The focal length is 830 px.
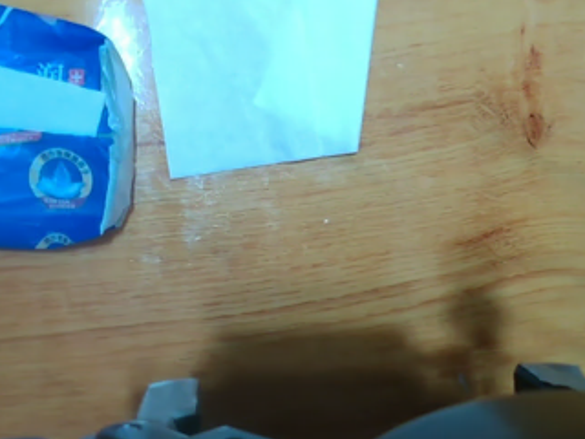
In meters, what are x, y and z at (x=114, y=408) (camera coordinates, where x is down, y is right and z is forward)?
(0.098, -0.093, 0.426)

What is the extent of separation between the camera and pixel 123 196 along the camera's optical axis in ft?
1.296

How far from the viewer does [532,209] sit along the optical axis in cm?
44.1

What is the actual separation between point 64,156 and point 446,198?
7.67 inches

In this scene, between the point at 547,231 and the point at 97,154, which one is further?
the point at 547,231

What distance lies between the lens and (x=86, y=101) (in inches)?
14.81

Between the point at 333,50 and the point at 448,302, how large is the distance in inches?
5.62

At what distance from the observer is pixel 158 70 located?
417 mm

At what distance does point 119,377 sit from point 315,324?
0.345ft

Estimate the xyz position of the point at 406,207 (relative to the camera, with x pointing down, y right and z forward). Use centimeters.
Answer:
(-0.6, 5.8, 43.4)

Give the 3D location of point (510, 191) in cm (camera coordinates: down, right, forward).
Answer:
(-1.5, 11.1, 43.9)

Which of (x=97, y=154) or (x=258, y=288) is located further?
(x=258, y=288)

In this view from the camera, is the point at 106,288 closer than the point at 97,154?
No

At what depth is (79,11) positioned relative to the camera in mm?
412

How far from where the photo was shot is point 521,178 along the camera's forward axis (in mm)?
439

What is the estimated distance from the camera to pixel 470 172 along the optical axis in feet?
1.432

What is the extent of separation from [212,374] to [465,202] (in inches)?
6.20

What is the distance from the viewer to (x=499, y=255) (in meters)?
0.441

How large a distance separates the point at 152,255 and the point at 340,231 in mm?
98

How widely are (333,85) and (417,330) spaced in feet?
0.438

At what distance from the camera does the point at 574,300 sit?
0.446 metres
